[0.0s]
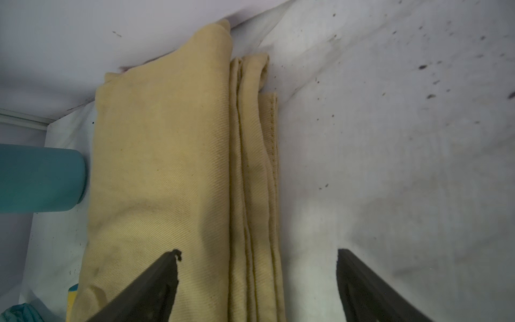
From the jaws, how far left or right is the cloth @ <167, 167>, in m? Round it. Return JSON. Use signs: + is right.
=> {"right_m": -0.07}
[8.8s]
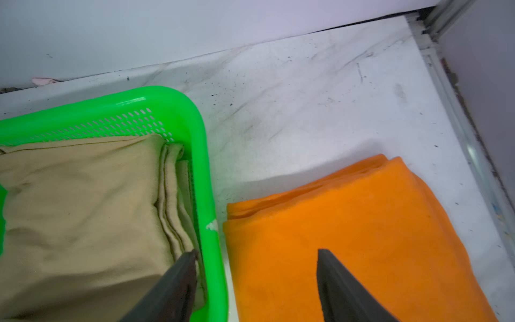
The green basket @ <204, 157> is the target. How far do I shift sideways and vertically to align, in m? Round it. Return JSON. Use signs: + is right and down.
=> {"right_m": -0.05, "down_m": -0.01}
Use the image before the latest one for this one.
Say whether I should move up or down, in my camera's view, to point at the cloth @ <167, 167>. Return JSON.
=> {"result": "up"}
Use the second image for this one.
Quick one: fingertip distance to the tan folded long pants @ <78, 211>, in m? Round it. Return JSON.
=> {"result_m": 0.27}
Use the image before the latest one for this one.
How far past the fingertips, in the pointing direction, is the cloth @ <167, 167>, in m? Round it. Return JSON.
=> {"result_m": 0.07}
